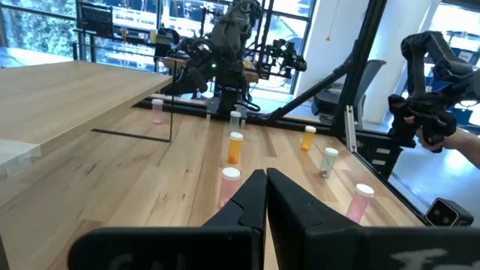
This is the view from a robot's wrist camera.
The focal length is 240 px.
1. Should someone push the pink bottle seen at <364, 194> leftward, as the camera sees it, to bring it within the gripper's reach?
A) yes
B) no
A
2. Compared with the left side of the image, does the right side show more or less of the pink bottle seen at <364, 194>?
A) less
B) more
B
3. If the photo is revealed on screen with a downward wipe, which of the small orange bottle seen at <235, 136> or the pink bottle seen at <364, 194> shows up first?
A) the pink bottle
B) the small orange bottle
B
